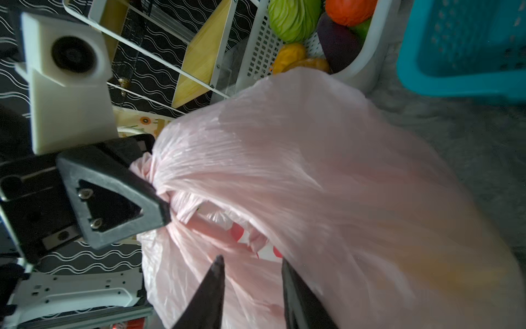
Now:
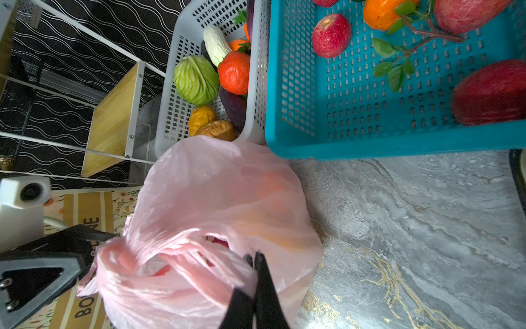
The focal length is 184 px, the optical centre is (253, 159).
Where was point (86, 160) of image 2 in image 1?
[176, 93]
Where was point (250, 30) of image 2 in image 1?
out of view
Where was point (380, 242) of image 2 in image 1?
out of view
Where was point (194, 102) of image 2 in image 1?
[285, 37]
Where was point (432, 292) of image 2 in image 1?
out of view
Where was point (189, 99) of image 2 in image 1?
[281, 31]
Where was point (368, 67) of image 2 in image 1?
out of view
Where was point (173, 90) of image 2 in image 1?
[264, 22]
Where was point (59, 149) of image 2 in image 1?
[158, 82]
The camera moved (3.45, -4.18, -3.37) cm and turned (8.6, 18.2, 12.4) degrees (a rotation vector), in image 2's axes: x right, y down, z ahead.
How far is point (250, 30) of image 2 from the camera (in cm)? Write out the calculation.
In image 1: out of view, so can't triangulate
Estimated depth ≈ 34.4 cm
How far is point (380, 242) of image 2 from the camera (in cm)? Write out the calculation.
In image 1: out of view, so can't triangulate
Estimated depth ≈ 22.5 cm
